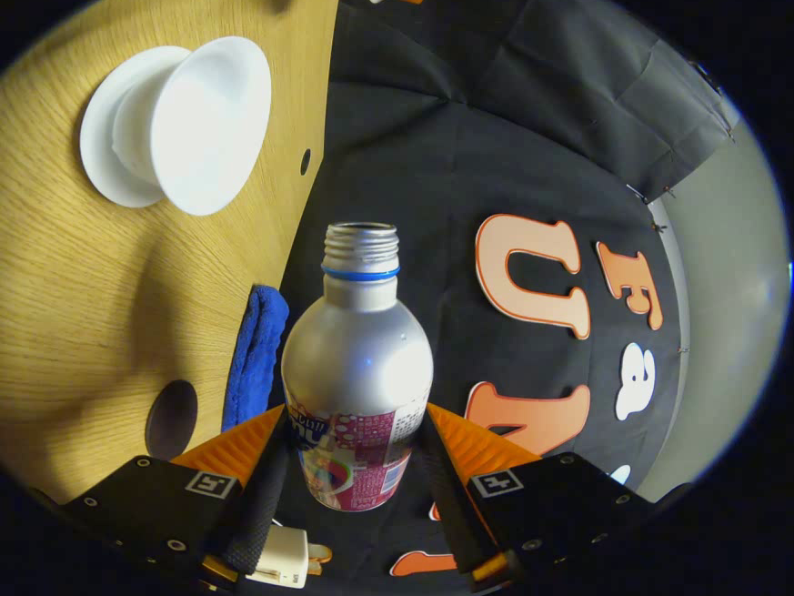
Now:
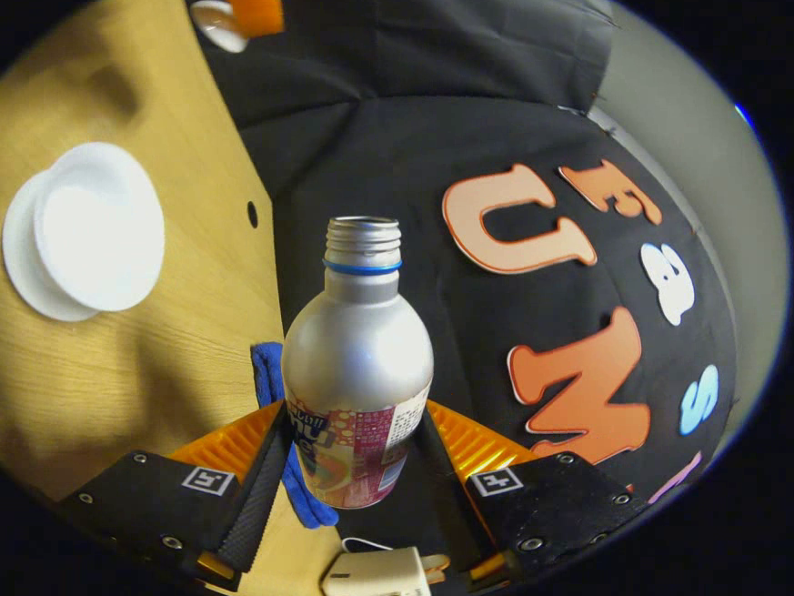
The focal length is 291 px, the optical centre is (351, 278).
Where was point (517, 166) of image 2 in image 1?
[561, 223]
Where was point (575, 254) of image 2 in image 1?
[572, 324]
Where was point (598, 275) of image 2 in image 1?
[581, 350]
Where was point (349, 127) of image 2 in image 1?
[428, 120]
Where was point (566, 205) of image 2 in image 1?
[586, 277]
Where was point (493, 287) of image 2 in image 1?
[489, 321]
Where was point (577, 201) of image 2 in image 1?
[598, 279]
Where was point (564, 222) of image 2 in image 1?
[577, 292]
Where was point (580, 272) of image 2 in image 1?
[568, 341]
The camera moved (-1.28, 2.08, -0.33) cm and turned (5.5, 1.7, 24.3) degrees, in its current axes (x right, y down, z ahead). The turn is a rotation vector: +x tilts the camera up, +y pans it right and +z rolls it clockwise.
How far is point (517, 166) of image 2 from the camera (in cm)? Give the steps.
Match in image 1: (561, 223)
Lens distortion: too large to triangulate
Depth by eye ≈ 69.6 cm
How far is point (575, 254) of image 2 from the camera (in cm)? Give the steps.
Match in image 1: (572, 324)
Lens distortion: too large to triangulate
Depth by eye ≈ 53.4 cm
